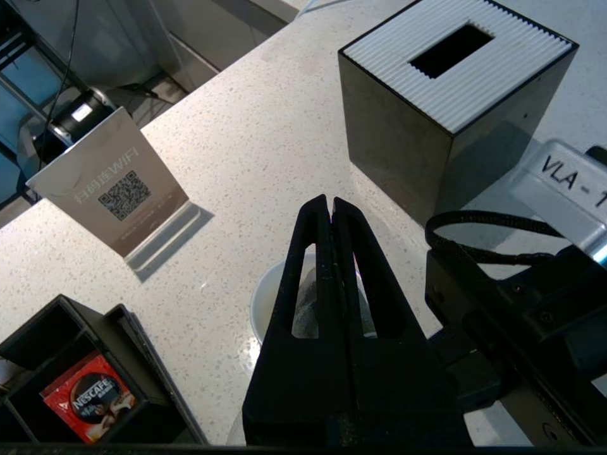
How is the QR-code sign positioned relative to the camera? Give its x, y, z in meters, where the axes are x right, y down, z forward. (-0.174, -0.036, 0.407)
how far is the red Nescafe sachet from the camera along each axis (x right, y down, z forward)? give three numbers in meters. (-0.176, 0.139, 0.349)
